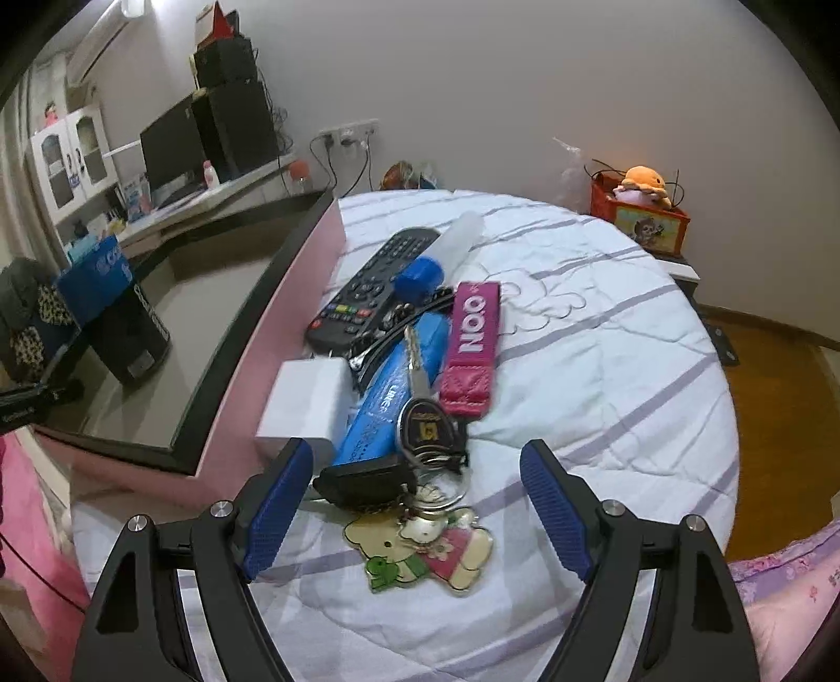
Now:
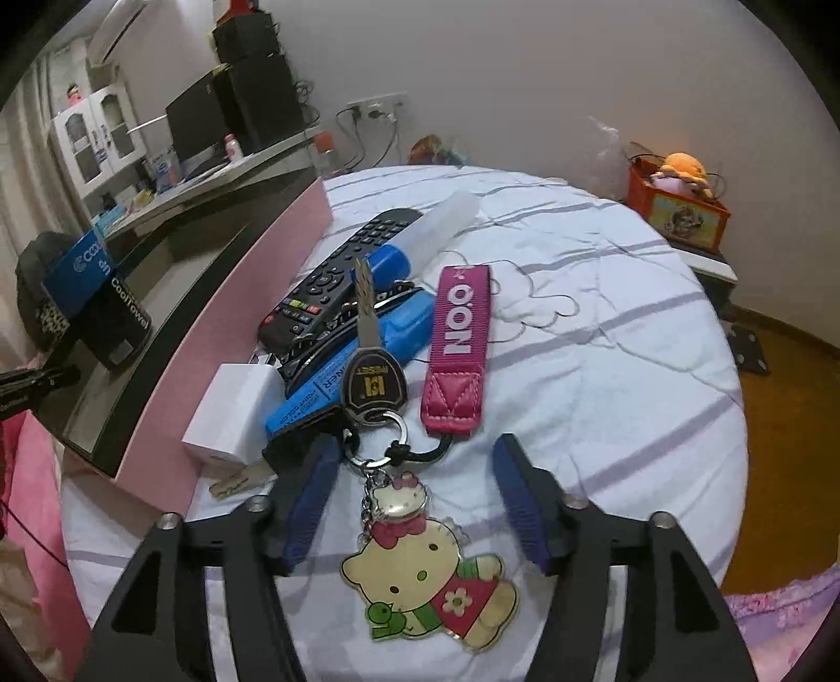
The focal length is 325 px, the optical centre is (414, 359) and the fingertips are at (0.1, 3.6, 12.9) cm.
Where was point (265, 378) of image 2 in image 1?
[339, 368]
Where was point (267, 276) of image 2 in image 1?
[307, 286]
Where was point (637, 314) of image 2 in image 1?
[630, 303]
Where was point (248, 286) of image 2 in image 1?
[295, 293]
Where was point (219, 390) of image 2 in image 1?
[290, 383]
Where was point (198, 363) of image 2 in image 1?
[263, 361]
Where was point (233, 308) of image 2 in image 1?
[285, 313]
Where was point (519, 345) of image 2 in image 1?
[548, 332]
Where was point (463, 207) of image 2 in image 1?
[472, 226]
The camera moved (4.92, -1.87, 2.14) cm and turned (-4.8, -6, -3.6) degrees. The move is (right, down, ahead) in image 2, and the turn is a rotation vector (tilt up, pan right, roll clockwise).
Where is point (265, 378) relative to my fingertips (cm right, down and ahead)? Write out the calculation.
Same point in image 1: (339, 368)
Lens distortion: too large to triangulate
Depth by eye ≈ 13.9 cm
Right of the camera ≈ -6.9 cm
Down from the camera ≈ 0.9 cm
Offset = (right, down, depth) − fingertips = (-6.9, 0.9, 13.9) − (0.1, 3.6, 12.9) = (-7.0, -2.7, 1.0) cm
Would the fingertips close on that exact spot? no
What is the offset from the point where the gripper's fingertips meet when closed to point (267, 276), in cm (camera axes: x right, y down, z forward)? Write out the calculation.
Same point in image 1: (307, 286)
Lens distortion: too large to triangulate
Depth by eye ≈ 19.5 cm
Right of the camera ≈ -9.8 cm
Down from the camera ≈ -5.5 cm
Offset = (right, down, depth) − fingertips = (-9.8, -5.5, 19.5) − (0.1, 3.6, 12.9) = (-9.9, -9.1, 6.6) cm
Would the fingertips close on that exact spot? no
